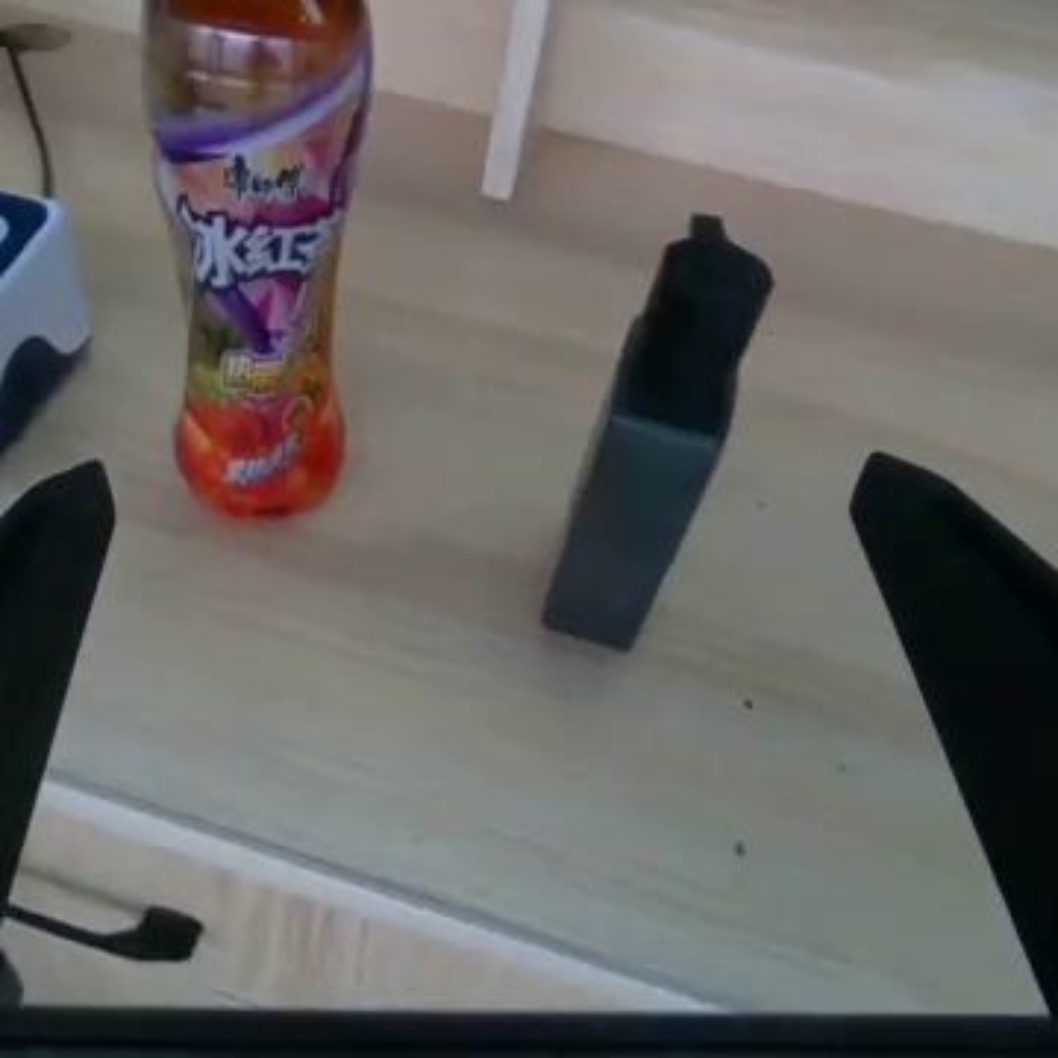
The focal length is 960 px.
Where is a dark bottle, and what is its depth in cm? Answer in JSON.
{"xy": [668, 412], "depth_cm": 25.6}
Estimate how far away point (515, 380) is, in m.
0.442
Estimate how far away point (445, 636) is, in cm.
34.5
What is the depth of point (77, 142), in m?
0.546
